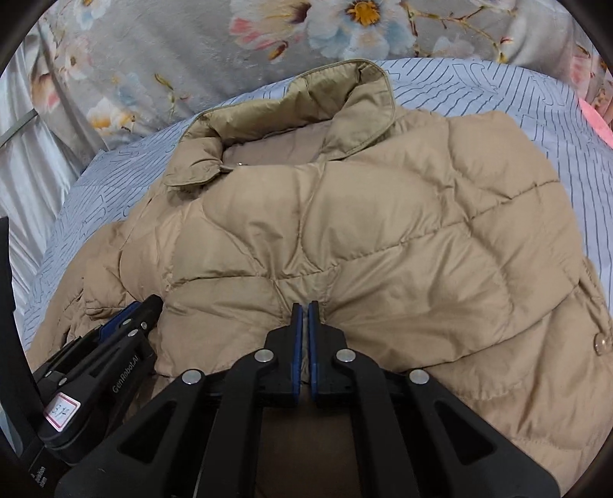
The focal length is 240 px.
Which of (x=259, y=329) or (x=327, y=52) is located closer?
(x=259, y=329)

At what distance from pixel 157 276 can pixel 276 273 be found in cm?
9.5

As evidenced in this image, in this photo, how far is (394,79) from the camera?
322 millimetres

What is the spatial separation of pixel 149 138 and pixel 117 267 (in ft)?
1.668

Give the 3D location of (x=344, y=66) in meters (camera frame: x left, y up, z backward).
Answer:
(-0.040, 0.192, -0.190)

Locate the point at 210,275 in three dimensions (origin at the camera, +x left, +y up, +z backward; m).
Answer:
(0.056, -0.015, -0.132)

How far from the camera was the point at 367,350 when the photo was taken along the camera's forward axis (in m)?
0.093

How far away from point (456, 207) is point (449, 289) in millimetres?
49

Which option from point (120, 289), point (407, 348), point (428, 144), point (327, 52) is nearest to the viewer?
point (407, 348)

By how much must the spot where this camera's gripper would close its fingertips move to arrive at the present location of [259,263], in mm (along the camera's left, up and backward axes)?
(27, 29, -2)

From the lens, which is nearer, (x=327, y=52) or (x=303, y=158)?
(x=303, y=158)

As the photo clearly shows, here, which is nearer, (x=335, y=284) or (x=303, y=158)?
(x=335, y=284)

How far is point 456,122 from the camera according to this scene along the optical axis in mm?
143

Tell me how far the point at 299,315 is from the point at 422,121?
0.660ft

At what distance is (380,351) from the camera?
8.9 cm

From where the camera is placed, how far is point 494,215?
3.68 inches

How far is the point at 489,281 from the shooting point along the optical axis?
0.261 feet

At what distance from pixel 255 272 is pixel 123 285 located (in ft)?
0.452

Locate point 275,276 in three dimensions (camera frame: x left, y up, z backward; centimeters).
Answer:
(1.7, -1.5, -13.0)

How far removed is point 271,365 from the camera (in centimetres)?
7.4

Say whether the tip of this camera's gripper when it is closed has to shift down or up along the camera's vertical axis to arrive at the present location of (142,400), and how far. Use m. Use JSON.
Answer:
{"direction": "down", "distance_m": 0.056}

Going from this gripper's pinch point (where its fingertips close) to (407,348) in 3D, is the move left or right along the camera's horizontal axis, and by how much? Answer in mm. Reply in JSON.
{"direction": "right", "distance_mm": 40}

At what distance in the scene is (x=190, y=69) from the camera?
0.365 metres

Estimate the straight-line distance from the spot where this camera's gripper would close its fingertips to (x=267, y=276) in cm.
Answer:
3.1

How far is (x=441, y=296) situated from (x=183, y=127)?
1.958 ft

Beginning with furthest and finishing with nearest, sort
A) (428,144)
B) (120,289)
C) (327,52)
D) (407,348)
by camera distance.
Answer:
(327,52) → (120,289) → (428,144) → (407,348)

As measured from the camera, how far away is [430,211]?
0.113 m
